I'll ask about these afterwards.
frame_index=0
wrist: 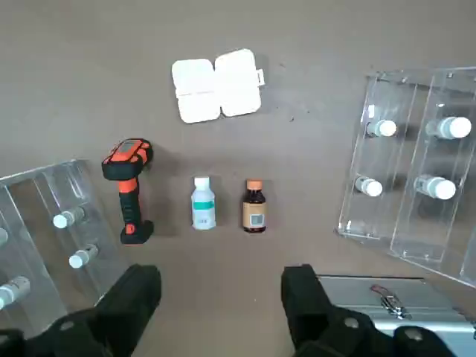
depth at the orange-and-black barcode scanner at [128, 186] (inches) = 20
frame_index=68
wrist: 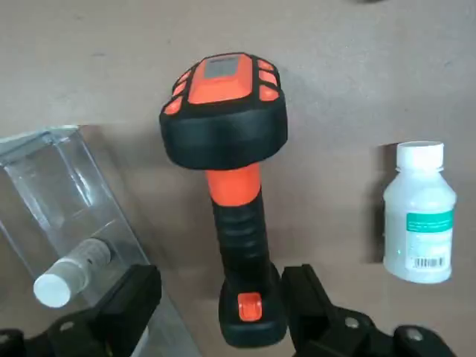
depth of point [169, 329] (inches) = 11
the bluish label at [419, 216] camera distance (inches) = 8
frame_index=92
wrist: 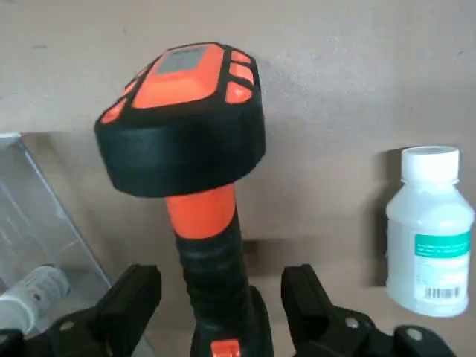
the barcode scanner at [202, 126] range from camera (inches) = 4
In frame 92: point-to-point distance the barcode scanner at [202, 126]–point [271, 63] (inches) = 4
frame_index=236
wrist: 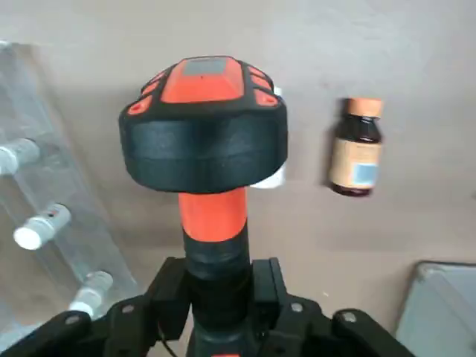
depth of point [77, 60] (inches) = 12
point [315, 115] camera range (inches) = 12
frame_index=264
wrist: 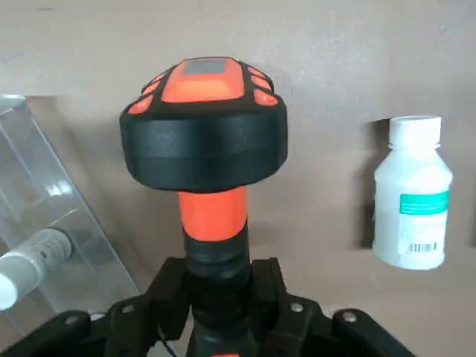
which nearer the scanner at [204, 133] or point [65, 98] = scanner at [204, 133]
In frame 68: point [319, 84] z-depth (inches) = 9
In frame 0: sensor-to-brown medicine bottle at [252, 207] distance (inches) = 21
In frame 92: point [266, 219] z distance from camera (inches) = 8
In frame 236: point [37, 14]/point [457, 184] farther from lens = point [457, 184]
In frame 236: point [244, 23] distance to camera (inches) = 11
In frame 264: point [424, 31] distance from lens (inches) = 7
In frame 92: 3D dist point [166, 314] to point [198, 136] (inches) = 7
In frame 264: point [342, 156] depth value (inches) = 8
